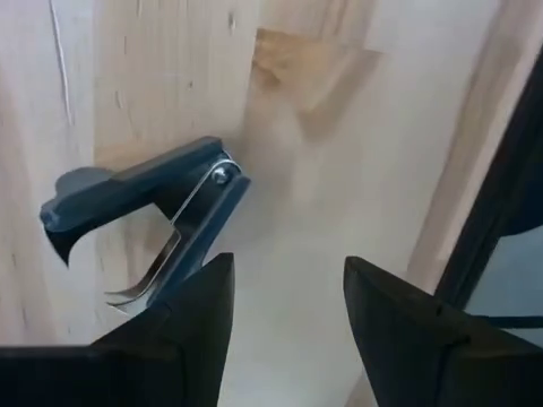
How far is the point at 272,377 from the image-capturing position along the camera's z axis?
17.2 cm

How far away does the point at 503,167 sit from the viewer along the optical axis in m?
0.149

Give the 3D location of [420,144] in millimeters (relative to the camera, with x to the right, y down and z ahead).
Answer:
(54, -22, 135)

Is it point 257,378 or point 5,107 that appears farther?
point 257,378

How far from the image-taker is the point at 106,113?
106mm

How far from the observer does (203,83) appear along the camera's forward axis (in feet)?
0.357

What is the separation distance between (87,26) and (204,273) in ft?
0.238

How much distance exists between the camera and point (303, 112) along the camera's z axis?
12.0 cm

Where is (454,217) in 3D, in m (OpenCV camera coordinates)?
(0.076, 0.006, 0.154)

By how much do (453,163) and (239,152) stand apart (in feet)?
0.271

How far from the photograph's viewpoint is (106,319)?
0.137 meters

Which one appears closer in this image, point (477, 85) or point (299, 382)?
point (477, 85)

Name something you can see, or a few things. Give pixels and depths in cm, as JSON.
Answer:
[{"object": "dark grey-blue staple remover", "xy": [149, 180], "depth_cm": 10.6}]

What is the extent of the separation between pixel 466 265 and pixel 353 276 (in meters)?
0.097

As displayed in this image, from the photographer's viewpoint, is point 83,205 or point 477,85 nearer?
point 83,205

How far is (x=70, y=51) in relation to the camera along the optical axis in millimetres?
97

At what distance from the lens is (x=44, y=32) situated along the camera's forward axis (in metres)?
0.094

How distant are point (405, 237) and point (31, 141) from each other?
139 millimetres
